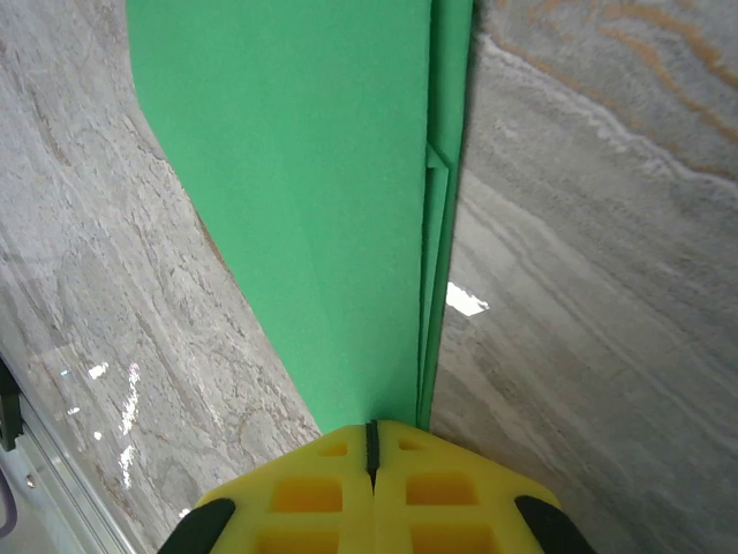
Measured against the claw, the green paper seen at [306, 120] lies left.
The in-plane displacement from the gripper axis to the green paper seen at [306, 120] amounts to 1.2 centimeters left and 6.3 centimeters up.
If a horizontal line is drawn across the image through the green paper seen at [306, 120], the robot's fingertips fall below it.
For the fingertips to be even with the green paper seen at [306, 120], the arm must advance 1.4 centimeters.
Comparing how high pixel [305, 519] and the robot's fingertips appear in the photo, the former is lower.
